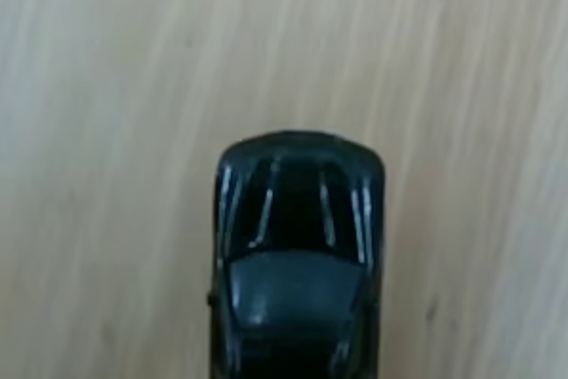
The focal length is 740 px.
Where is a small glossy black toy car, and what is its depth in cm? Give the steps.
Location: (294, 299)
Endpoints: (212, 332), (378, 339)
Size in pixels = sqrt((378 - 212)^2 + (339 - 332)^2) = 166 px
Actual size: about 2.6 cm
Depth = focal length * actual size / size in pixels = 740 * 2.6 / 166 = 11.6 cm
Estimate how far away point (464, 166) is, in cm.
15.1
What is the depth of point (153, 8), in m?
0.152
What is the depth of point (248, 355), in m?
0.112
